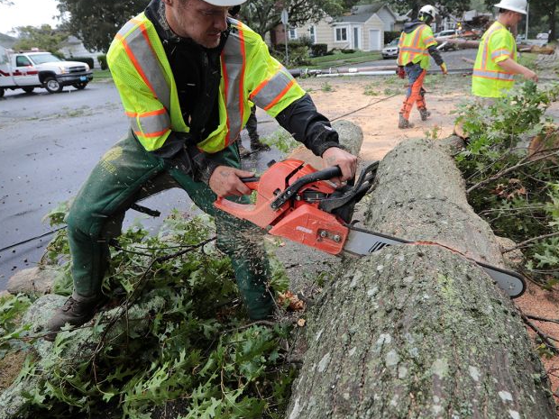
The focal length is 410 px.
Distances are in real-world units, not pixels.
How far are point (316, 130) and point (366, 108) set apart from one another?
7.11 m

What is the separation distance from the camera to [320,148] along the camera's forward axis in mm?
1953

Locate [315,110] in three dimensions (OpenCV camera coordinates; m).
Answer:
(0.19, -0.52, 2.10)

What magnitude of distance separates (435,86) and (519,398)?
38.4ft

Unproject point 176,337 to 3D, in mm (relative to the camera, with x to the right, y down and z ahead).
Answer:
(-489, 615, 2059)

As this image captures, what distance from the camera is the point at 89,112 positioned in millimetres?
11772

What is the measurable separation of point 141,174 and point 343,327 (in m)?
1.25

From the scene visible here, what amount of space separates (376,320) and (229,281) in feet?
3.99

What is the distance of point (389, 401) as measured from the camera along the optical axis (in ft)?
3.56

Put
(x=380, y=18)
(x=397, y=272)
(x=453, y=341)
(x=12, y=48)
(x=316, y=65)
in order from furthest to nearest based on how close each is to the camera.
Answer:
(x=12, y=48) → (x=380, y=18) → (x=316, y=65) → (x=397, y=272) → (x=453, y=341)

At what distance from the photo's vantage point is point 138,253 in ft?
7.85

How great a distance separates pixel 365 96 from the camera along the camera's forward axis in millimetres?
10311

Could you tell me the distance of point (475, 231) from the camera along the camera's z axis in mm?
1985

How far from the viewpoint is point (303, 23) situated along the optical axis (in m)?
29.6

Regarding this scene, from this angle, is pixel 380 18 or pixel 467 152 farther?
pixel 380 18

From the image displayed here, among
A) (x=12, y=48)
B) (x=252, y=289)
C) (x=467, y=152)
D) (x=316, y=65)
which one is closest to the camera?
(x=252, y=289)

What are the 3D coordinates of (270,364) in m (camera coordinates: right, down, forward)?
(-0.03, 0.76, 2.04)

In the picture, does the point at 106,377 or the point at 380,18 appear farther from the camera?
the point at 380,18

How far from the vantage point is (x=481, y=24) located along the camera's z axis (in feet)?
46.7

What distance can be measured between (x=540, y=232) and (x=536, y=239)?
2.16 feet

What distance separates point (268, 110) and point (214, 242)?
1.16 m

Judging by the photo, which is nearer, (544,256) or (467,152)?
(544,256)

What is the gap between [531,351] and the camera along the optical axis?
1.28m
